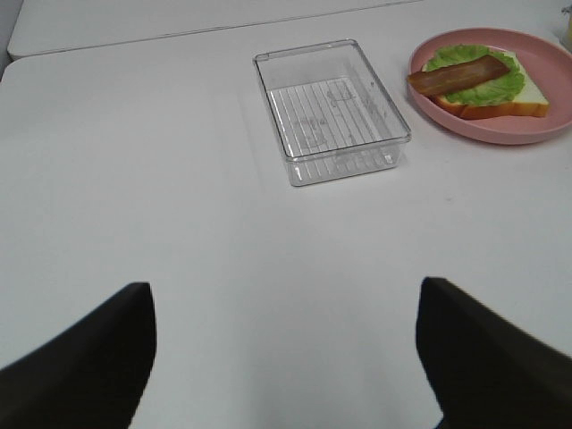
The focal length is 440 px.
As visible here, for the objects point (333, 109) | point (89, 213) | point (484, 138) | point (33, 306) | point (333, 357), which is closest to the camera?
point (333, 357)

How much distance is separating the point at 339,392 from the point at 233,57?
0.470 meters

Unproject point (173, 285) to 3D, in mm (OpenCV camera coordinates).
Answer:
(-100, 82, 399)

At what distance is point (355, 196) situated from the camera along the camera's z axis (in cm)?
46.1

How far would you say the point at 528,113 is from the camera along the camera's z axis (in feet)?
1.718

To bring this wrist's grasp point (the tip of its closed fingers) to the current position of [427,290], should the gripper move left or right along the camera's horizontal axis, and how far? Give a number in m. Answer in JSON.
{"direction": "right", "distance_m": 0.037}

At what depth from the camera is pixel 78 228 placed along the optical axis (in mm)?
444

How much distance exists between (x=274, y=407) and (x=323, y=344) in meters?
0.062

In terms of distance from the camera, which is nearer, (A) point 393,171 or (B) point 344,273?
(B) point 344,273

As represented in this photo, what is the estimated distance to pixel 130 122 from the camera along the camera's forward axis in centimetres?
54.7

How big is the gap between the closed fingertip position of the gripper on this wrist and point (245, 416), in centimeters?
24.6

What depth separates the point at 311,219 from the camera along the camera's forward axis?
443mm

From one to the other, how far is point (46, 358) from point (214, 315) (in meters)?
0.309

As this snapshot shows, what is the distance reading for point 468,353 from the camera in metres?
0.093

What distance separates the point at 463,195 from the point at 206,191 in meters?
0.268

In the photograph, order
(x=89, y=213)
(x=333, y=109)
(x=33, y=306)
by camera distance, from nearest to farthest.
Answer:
(x=33, y=306) < (x=89, y=213) < (x=333, y=109)

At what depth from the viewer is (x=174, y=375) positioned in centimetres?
34.8

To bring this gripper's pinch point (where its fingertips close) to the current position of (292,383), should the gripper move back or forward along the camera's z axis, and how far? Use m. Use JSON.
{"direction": "forward", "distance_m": 0.220}

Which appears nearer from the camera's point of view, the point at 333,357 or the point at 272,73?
the point at 333,357

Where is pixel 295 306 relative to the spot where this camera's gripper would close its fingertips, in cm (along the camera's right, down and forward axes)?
(1.0, 6.5, 26.2)

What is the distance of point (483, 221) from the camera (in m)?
0.436

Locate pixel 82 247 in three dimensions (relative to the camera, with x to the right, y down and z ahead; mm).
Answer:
(-195, 51, 429)

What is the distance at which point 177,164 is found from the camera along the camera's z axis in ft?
1.637

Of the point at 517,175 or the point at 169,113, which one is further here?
the point at 169,113

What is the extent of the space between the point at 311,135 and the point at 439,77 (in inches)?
6.61

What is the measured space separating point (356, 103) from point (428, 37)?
0.191 metres

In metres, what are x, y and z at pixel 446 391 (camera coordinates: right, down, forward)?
(0.038, 0.046, 0.104)
